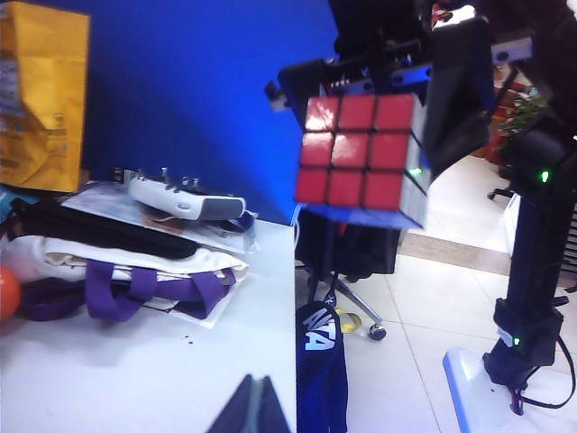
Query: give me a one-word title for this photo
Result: robotics
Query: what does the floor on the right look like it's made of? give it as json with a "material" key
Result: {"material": "tile"}
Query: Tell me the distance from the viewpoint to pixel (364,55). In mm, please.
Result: Approximately 269 millimeters.
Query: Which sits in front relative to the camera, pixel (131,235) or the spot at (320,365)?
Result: It's pixel (131,235).
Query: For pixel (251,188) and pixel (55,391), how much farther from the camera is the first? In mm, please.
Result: My estimate is 390 millimeters.
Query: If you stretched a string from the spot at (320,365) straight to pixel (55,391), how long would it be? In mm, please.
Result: ~726 millimeters
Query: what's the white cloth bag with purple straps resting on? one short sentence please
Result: it's resting on a white table.
